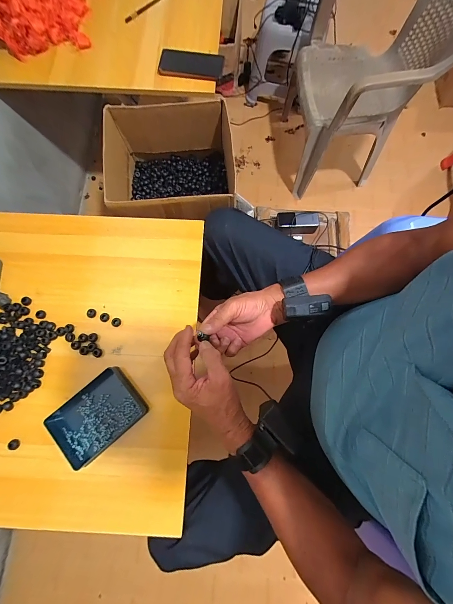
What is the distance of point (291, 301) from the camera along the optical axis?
0.385 m

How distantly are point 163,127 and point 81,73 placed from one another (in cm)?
27.1

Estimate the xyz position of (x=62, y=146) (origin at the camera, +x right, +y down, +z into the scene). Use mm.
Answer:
(-678, -644, 1120)

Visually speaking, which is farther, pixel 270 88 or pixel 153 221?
pixel 270 88

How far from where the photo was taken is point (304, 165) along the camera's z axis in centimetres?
106.2

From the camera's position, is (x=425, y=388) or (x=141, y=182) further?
(x=141, y=182)

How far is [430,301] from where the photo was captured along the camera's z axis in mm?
237

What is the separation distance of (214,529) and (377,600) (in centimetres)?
28.1

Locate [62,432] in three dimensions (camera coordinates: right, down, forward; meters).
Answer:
(-0.295, 0.235, 0.487)

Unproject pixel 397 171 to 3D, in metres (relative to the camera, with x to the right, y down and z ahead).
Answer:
(0.781, -0.595, 1.238)

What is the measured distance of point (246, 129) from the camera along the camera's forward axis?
1255 millimetres

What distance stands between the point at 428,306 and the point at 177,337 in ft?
0.979

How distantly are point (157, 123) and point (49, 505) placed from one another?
2.823 ft

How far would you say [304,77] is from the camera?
967mm

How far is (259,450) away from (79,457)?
13.32 inches

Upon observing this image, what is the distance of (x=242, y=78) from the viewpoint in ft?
4.197

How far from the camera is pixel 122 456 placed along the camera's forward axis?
49.2cm

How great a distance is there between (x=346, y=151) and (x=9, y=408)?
1.579m

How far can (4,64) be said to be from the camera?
0.689 metres

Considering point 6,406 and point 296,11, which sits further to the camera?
point 296,11

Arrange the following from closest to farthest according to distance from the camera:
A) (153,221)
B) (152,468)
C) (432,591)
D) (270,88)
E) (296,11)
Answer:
(432,591) → (152,468) → (153,221) → (296,11) → (270,88)

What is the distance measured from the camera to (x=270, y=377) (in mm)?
1013

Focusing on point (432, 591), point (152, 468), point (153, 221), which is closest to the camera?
point (432, 591)
